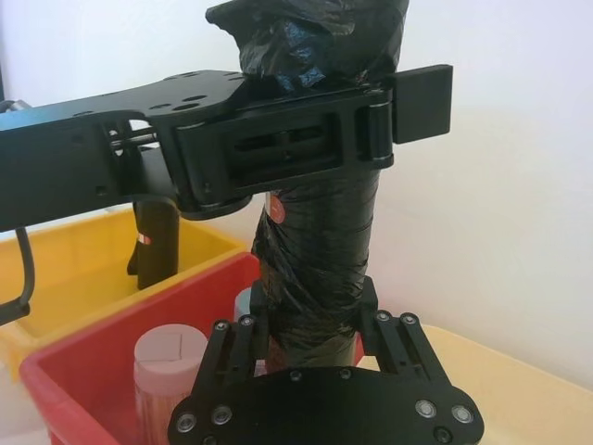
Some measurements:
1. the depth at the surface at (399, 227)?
approximately 358 mm
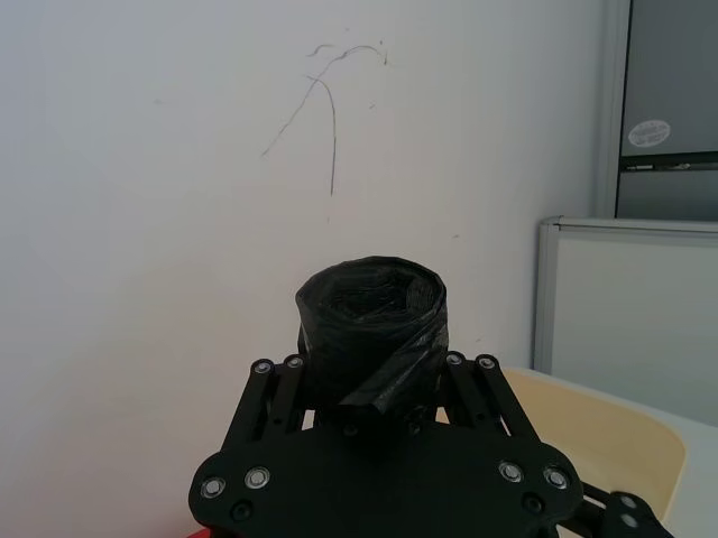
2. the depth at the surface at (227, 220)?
approximately 328 mm
